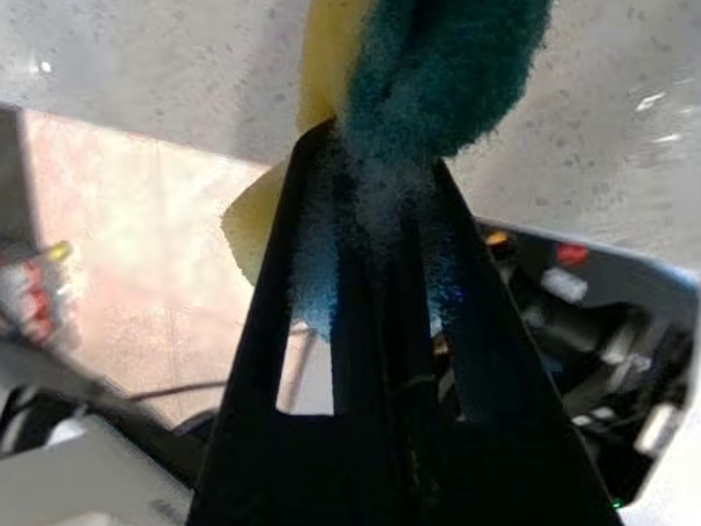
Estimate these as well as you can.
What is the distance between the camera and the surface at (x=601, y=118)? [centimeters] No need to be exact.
About 24 centimeters.
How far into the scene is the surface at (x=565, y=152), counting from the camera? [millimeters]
About 246 millimeters.
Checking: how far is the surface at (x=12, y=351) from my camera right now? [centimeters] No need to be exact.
About 51 centimeters.
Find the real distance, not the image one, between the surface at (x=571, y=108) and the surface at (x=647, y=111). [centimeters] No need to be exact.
About 2 centimeters.
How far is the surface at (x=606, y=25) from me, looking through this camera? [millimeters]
About 226 millimeters.
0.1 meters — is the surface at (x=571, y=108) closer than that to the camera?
No.
